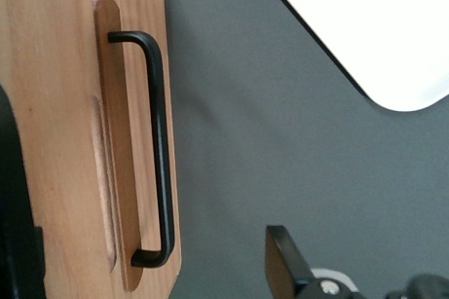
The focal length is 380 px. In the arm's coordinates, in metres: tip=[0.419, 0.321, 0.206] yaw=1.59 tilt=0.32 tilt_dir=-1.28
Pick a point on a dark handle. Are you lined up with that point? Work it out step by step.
Dark handle: pixel (143, 258)
Going straight down, the gripper lands at: (236, 110)
Gap right in the image ≈ -0.046 m
Gap up in the image ≈ -0.083 m
Image right, in the arm's axes = (cos(yaw), sin(yaw)) = (cos(1.59), sin(1.59)) = (-0.019, 1.000)
Image up, in the arm's axes = (-sin(yaw), cos(yaw)) = (-1.000, -0.019)
Move = gap right × image right + gap up × image up = -0.046 × (-0.019, 1.000) + (-0.083) × (-1.000, -0.019) = (0.084, -0.044) m
Goal = tip + move = (0.419, 0.321) + (0.084, -0.044) = (0.503, 0.277) m
Distance to move = √(0.084² + (-0.044)²) = 0.095 m
Lined up (within 0.02 m)? 0.095 ≥ 0.02, so no
